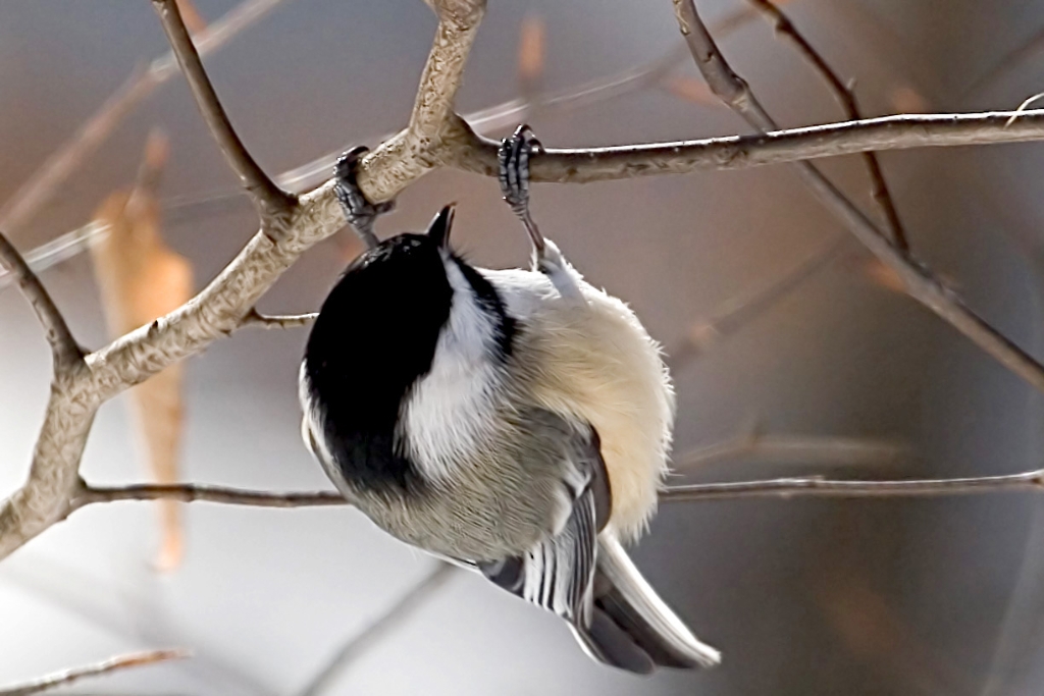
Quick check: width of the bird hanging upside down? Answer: 4.6 centimeters
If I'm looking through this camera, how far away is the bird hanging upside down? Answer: 19.6 centimeters
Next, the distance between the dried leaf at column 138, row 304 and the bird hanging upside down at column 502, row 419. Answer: 6.0 centimeters
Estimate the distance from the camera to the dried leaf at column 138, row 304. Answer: 21.6 centimeters
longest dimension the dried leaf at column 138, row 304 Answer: 6.6 centimeters
